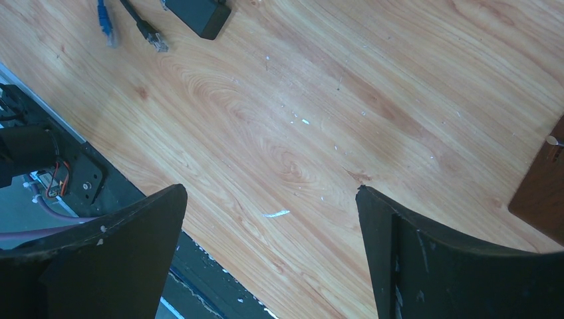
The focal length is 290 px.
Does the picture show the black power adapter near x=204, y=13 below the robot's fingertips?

no

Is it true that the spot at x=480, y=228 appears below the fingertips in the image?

yes

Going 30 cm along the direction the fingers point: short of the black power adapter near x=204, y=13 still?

no

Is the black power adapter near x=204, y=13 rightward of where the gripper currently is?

no

